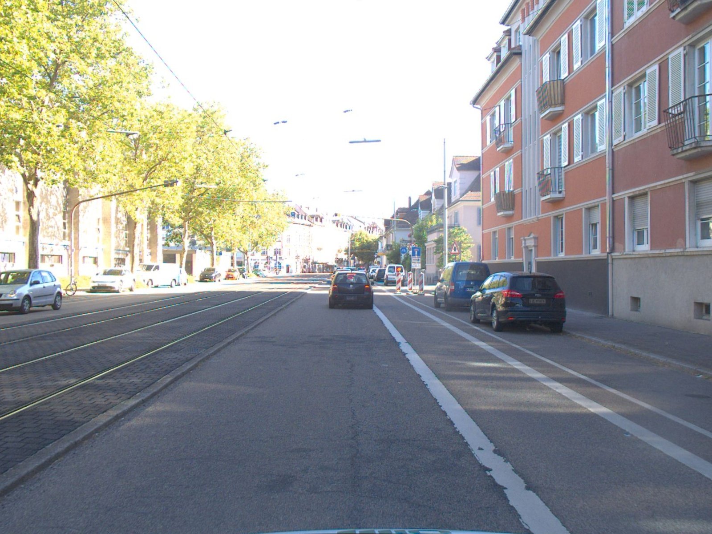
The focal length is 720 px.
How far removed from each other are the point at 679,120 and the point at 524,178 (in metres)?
15.1

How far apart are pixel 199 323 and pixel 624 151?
13100 millimetres

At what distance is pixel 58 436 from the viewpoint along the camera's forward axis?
6044mm

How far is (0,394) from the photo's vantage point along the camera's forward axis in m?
7.95

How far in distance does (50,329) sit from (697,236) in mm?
15243

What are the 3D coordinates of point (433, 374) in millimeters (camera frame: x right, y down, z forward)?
(1139, 1502, 10601)

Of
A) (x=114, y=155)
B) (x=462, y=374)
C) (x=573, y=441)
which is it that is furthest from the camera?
(x=114, y=155)

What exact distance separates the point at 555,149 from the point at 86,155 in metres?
24.6

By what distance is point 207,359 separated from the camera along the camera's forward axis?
11.7m

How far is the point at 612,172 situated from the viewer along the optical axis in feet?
71.8

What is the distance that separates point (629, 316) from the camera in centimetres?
2071

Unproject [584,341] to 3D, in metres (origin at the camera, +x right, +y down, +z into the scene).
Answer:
(5.19, 1.60, 16.31)

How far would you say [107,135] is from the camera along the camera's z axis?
42.1m

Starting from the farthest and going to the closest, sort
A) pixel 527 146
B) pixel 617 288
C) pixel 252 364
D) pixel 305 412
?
pixel 527 146, pixel 617 288, pixel 252 364, pixel 305 412

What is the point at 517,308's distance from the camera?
58.3 ft

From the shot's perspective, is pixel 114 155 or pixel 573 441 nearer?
pixel 573 441

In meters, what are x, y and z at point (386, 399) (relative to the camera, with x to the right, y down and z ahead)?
(0.37, 1.50, 8.51)

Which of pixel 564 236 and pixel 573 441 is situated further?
pixel 564 236

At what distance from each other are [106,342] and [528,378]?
7811 mm

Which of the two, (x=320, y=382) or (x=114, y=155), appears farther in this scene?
(x=114, y=155)

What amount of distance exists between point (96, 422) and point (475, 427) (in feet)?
11.9

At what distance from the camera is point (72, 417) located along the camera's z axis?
22.5 feet

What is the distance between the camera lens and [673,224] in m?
18.1
